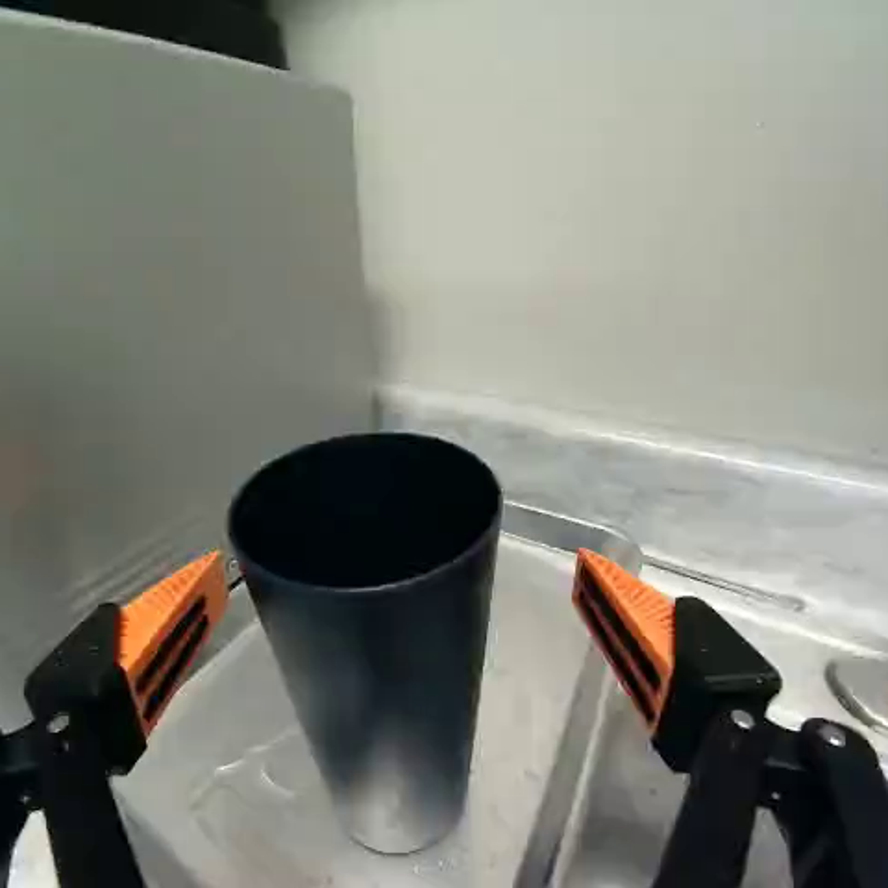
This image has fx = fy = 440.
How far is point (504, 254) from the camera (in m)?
0.347
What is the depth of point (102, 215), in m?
0.184
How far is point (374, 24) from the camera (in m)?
0.322
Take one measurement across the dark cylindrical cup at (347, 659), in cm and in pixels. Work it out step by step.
Real size ≈ 14.4 cm
Endpoints: (331, 797), (374, 435)
Size in the image = √((374 - 331)² + (797 - 435)²) = 365 px
